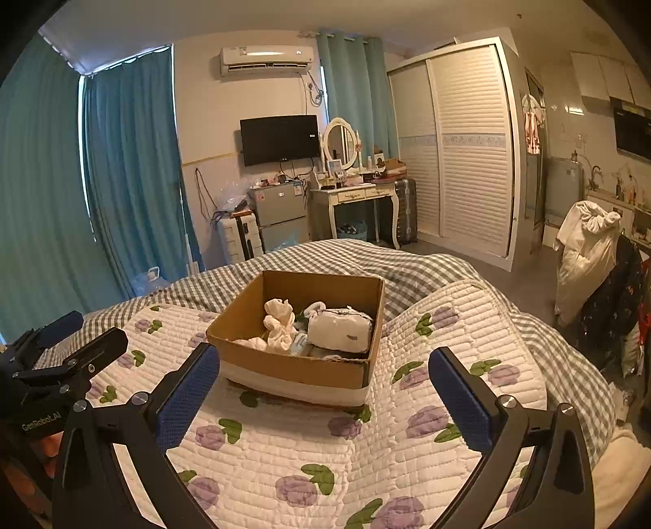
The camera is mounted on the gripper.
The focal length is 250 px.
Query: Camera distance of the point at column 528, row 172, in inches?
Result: 59.1 in, roughly.
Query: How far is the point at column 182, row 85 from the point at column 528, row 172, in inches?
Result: Just about 121.9 in.
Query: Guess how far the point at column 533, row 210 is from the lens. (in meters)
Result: Looks like 1.753 m.
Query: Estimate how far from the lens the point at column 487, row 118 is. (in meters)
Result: It's 1.429 m away.
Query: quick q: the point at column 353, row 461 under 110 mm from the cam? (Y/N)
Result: N
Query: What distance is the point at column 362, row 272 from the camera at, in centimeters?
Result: Somewhere near 57.3 cm.
